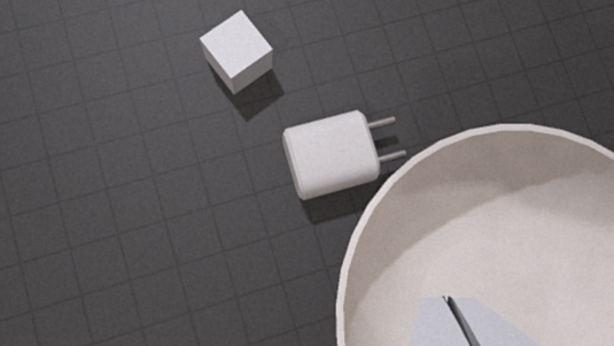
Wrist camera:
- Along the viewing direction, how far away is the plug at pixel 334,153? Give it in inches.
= 9.9
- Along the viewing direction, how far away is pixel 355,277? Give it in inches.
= 9.1
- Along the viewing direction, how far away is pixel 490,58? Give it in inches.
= 11.6
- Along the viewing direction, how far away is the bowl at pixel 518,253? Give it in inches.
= 10.7
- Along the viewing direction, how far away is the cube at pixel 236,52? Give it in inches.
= 10.0
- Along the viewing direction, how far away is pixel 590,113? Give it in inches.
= 11.6
